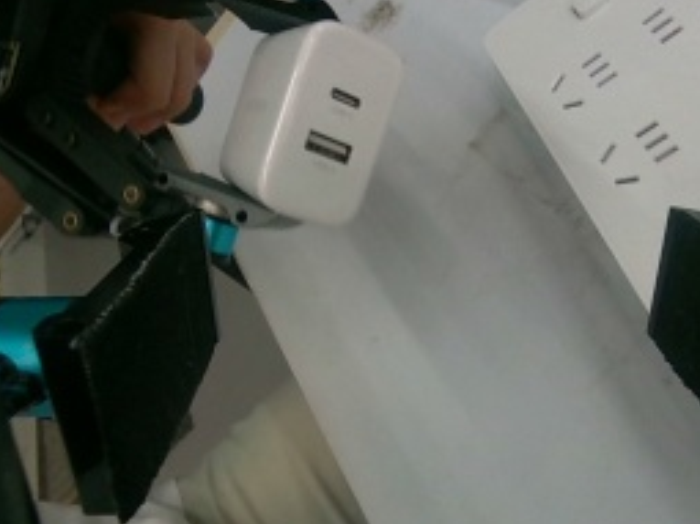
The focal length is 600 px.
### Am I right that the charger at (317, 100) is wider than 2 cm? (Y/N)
Y.

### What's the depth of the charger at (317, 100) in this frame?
15.5 cm.

